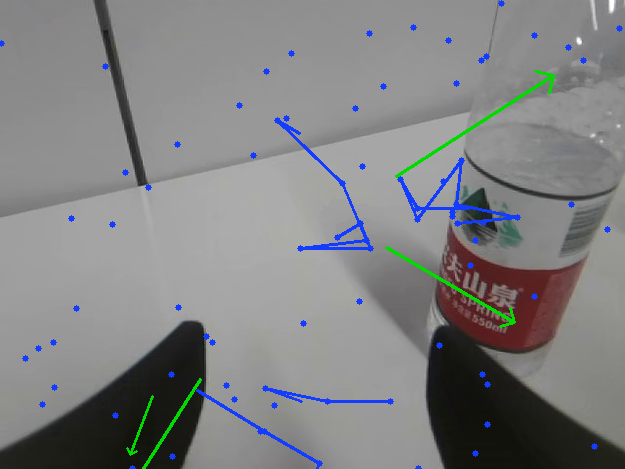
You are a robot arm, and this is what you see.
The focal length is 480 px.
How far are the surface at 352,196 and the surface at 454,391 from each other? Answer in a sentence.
A string stretched from the surface at 352,196 to the surface at 454,391 would measure 34.8cm.
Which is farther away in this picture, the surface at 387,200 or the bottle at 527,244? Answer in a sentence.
As for the surface at 387,200 and the bottle at 527,244, the farther away is the surface at 387,200.
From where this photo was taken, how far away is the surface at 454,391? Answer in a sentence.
The range from the camera to the surface at 454,391 is 10.1cm.
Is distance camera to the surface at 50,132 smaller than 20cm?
no
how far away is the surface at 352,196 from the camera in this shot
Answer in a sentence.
From where the picture was taken, the surface at 352,196 is about 44.4cm away.
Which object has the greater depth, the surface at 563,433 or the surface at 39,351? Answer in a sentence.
Of the surface at 563,433 and the surface at 39,351, the camera is farther from the surface at 39,351.
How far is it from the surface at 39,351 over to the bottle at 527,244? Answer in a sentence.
A straight line from the surface at 39,351 to the bottle at 527,244 would be 27.7cm long.
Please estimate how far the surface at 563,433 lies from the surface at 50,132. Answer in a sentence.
The real-world distance between the surface at 563,433 and the surface at 50,132 is approximately 43.2cm.
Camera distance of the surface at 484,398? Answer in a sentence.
From the viewpoint of this photo, the surface at 484,398 is 8.7cm away.
